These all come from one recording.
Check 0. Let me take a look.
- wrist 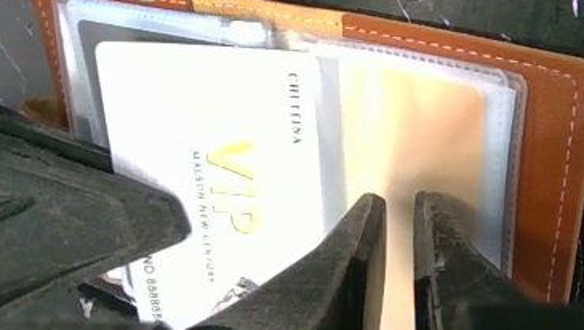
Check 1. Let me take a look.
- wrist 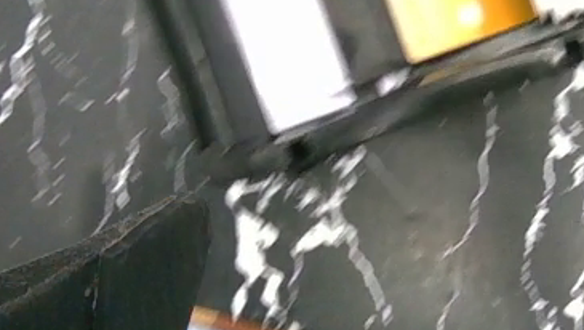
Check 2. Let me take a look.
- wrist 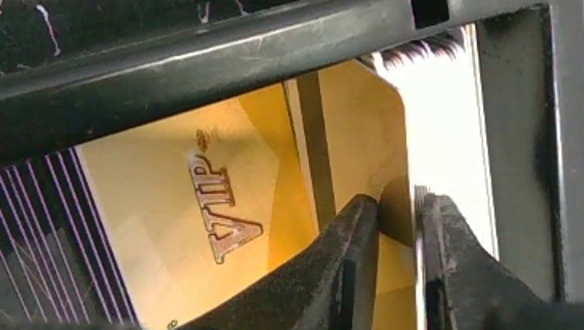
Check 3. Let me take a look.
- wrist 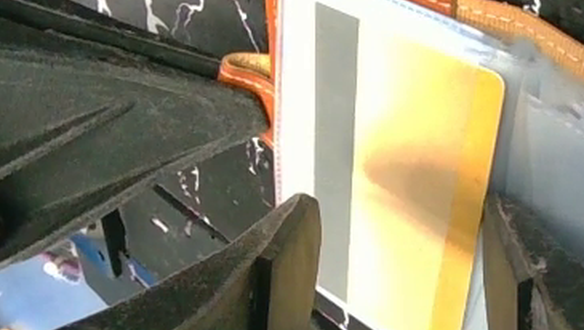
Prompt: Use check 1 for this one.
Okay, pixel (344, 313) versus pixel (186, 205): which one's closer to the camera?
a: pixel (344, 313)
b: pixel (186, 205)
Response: b

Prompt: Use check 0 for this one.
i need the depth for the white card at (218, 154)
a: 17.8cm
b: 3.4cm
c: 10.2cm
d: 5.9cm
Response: a

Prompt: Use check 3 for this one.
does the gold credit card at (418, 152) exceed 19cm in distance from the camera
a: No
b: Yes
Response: a

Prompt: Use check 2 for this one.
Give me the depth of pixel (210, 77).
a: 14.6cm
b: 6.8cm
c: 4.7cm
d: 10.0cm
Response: d

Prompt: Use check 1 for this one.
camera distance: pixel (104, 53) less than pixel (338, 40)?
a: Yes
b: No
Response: b

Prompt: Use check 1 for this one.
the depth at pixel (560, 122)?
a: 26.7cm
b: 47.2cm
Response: a

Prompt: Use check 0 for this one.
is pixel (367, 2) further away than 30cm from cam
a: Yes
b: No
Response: b

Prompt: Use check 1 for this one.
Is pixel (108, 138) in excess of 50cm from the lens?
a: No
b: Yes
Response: a

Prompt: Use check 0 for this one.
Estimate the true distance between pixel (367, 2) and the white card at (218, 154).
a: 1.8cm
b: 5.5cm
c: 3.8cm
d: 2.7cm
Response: b

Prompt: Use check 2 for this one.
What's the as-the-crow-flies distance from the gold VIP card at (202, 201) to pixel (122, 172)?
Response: 2.2cm

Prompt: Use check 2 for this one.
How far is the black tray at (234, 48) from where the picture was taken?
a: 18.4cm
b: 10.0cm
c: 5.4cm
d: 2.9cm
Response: b

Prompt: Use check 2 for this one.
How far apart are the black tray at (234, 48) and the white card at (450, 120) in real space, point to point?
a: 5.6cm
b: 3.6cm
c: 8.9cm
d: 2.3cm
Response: a

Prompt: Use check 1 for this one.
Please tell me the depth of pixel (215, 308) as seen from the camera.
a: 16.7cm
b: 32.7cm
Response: b

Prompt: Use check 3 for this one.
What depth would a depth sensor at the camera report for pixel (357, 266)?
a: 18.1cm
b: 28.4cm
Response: a

